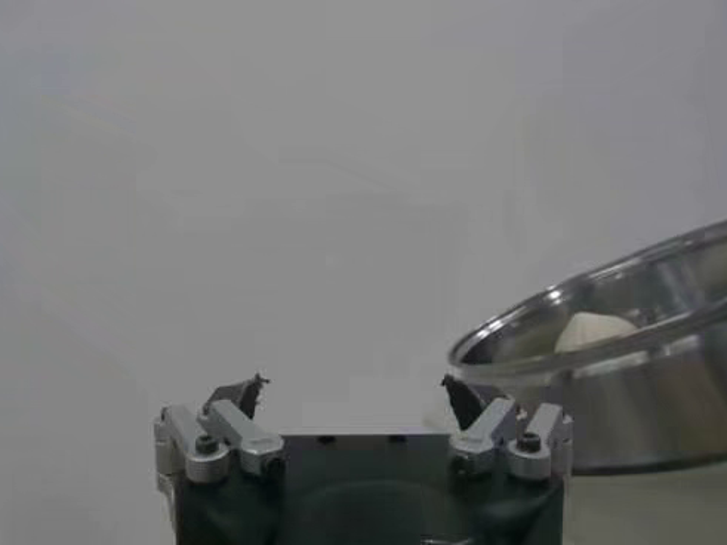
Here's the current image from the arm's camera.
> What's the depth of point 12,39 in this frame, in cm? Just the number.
61.8
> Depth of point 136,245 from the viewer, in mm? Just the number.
638
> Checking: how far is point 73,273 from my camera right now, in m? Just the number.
0.620
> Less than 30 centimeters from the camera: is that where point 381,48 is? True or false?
False.
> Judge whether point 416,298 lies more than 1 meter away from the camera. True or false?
False.
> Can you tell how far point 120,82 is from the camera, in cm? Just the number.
64.5
